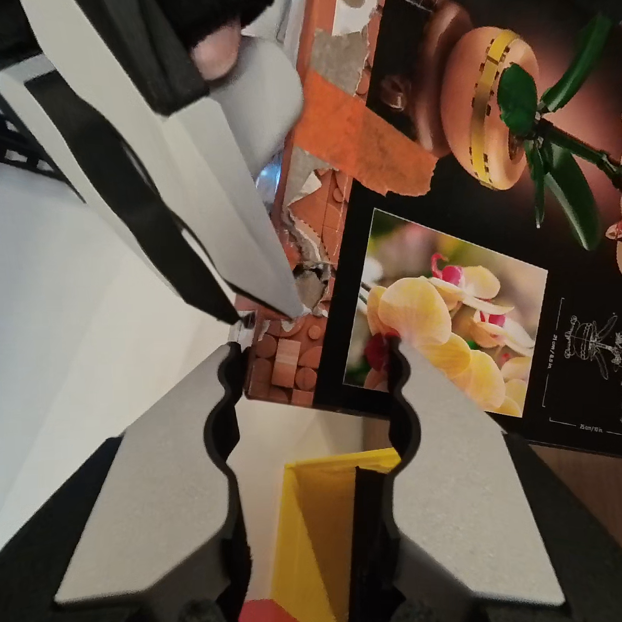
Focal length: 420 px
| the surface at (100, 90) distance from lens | 4.4 in |
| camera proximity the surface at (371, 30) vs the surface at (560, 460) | the surface at (371, 30) |
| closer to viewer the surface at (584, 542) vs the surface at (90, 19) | the surface at (584, 542) |
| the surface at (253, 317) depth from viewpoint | 5.8 in |
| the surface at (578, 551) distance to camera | 2.4 in |
